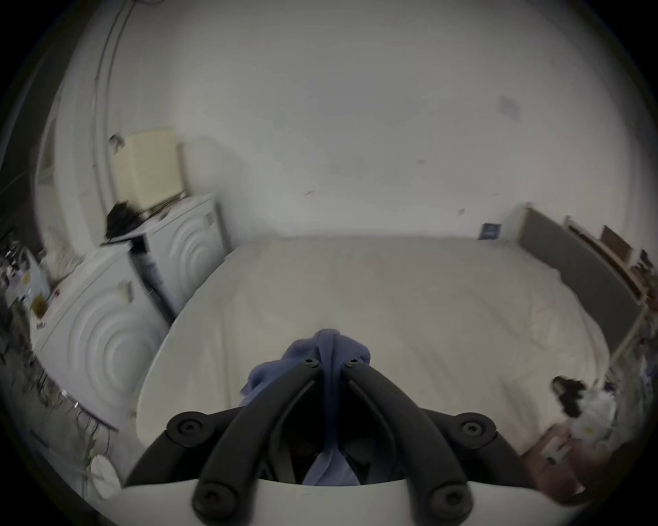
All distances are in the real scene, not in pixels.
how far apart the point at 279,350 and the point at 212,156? 123.3 cm
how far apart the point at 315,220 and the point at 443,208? 82.9 cm
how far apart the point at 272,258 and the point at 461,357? 92.8 cm
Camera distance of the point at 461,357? 45.8 cm
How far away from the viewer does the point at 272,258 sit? 98.9 cm
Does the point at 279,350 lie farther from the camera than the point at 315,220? No
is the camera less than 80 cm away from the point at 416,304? Yes
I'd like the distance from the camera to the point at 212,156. 100.2 cm
